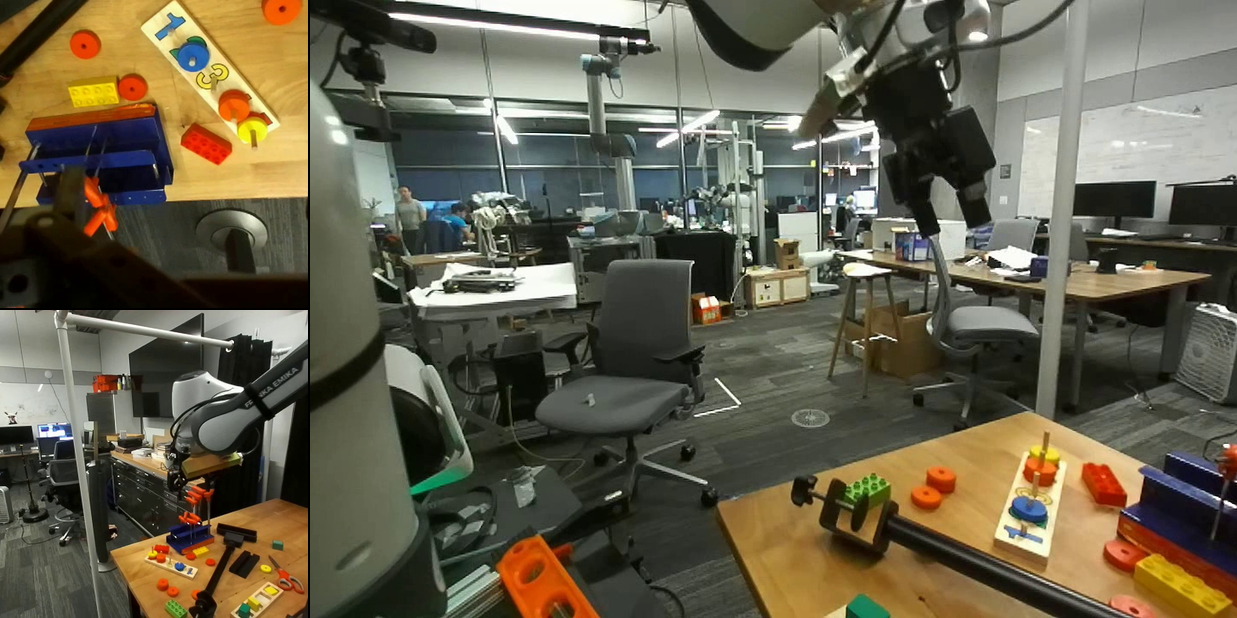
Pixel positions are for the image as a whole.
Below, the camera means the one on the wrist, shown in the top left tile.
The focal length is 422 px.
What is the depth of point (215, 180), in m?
0.638
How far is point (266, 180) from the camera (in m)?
0.617
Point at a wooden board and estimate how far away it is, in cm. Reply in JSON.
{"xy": [231, 81], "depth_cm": 52.0}
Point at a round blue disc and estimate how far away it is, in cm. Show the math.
Pixel: (192, 52)
Opposite edges: (176, 57), (209, 57)
Apparent size = 209 - 176 = 33 px
Real size ≈ 3.8 cm
Distance from the camera = focal length · real size / apparent size = 422 · 3.8 / 33 = 48.6 cm
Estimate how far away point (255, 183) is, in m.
0.626
